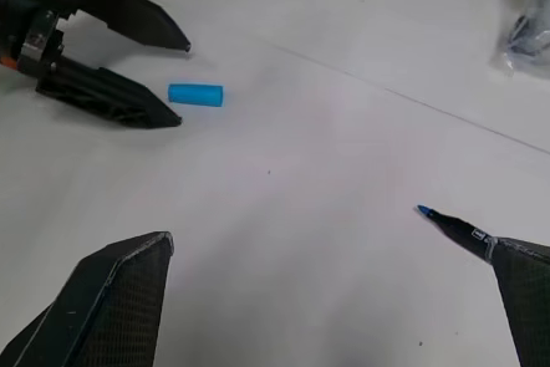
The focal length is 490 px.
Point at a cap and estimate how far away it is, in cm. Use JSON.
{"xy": [197, 96], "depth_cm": 31.1}
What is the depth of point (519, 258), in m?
0.09
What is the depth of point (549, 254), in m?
0.09
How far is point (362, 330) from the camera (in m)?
0.21
